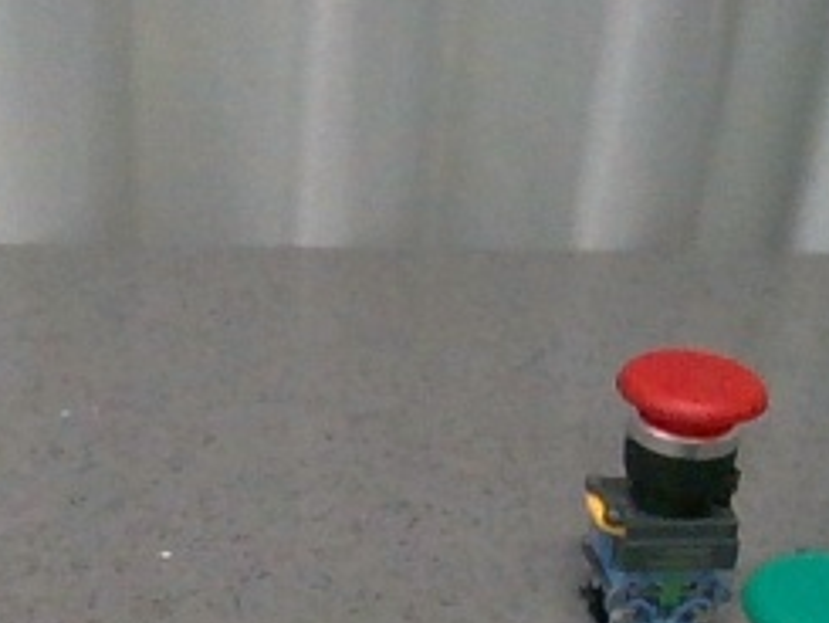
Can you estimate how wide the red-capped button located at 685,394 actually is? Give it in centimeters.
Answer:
Approx. 3.6 cm
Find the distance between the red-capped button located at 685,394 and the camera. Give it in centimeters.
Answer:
Approx. 34.4 cm
